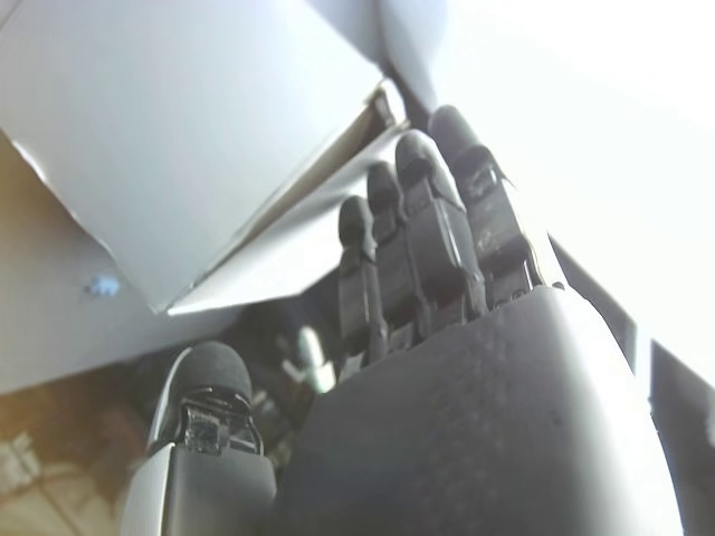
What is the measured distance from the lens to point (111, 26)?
16.1cm

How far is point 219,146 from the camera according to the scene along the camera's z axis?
153 millimetres

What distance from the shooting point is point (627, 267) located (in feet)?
1.35

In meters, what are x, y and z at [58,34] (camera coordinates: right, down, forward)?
(-0.152, -0.118, 0.166)

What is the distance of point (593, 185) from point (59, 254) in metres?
0.50

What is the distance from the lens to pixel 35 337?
376mm

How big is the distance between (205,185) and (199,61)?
5.3cm

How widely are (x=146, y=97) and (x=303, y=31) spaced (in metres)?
0.07

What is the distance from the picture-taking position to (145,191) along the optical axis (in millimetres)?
159

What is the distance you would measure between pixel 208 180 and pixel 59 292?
315 mm

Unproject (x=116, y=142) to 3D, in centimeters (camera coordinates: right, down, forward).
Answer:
(-11.7, -6.3, 16.1)

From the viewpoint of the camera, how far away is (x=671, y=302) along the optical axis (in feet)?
1.30

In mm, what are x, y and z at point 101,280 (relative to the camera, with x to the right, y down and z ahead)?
(-298, -5, 387)

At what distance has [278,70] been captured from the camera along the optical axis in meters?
0.15

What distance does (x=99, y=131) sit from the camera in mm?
162

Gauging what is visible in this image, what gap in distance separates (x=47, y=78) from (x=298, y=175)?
0.14m

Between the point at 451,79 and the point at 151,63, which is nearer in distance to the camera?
the point at 151,63

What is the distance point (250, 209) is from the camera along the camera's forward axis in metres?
0.15

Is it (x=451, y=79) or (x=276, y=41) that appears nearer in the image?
(x=276, y=41)

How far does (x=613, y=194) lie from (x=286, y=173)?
33.9 centimetres

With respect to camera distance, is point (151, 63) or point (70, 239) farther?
point (70, 239)
